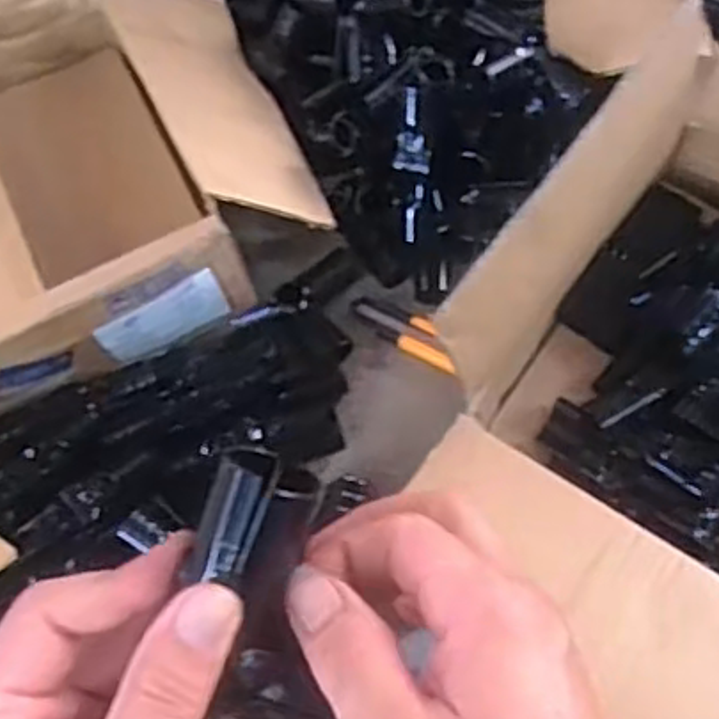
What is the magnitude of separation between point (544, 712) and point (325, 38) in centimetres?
78.8

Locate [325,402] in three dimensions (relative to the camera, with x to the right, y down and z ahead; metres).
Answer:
(-0.026, 0.035, 0.827)

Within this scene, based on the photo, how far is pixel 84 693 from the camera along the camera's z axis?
0.318 m

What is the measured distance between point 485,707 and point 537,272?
429mm

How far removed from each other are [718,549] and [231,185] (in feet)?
1.501

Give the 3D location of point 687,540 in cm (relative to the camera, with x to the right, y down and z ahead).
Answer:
(23.7, 13.1, 71.2)

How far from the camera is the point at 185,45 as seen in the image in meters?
0.943

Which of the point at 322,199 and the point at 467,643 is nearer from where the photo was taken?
the point at 467,643

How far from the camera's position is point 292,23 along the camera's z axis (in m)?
0.947

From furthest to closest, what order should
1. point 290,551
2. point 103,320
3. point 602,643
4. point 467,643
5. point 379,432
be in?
point 379,432, point 103,320, point 602,643, point 290,551, point 467,643

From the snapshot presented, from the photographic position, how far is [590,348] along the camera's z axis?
0.789 m

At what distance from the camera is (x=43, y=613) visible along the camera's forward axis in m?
0.307

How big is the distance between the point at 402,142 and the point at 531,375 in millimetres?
225

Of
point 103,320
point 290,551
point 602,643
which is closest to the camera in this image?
point 290,551

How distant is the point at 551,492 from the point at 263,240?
36.8cm

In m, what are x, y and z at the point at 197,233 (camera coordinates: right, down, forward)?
(-0.117, -0.091, 0.758)

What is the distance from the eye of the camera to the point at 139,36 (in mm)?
920

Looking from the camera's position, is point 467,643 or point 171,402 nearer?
point 467,643

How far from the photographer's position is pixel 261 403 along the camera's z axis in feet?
2.634

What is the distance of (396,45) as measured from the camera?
0.920 meters

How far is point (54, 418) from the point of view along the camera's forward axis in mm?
801

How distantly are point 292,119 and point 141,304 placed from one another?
0.862 ft

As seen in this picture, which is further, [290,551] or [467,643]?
[290,551]
